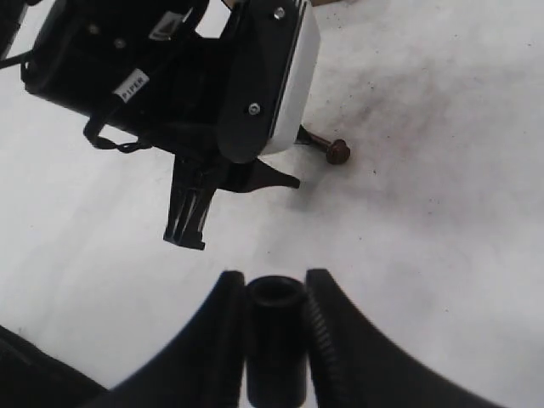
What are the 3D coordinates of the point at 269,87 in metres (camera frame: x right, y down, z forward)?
(-0.001, -0.042, 0.180)

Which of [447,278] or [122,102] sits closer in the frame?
[122,102]

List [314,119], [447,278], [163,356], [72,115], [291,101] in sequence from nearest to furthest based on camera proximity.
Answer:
[163,356]
[291,101]
[447,278]
[314,119]
[72,115]

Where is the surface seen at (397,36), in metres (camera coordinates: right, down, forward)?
(0.102, -0.121, 0.342)

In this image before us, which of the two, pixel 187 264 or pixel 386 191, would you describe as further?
pixel 187 264

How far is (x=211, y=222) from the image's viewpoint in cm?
37.5

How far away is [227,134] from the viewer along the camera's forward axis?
0.613ft

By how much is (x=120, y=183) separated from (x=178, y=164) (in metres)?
0.222

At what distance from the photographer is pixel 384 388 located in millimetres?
64

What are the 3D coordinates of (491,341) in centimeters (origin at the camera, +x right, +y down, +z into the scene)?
(12.6, 8.9, 24.0)

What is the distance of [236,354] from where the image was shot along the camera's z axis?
9.6 centimetres

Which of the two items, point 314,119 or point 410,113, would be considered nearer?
point 410,113

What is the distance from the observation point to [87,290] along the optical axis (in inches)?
16.78

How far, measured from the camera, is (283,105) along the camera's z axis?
17.8cm

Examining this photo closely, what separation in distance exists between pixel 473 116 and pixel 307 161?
0.415ft

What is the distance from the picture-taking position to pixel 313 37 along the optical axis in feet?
0.615

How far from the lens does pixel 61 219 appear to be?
48.8 cm

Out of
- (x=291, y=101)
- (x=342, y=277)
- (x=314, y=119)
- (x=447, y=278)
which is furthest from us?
(x=314, y=119)

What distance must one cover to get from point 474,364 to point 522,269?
6.1cm

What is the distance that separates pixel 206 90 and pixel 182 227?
82 millimetres

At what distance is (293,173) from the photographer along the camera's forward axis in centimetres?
34.8

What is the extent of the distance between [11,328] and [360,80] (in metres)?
0.456
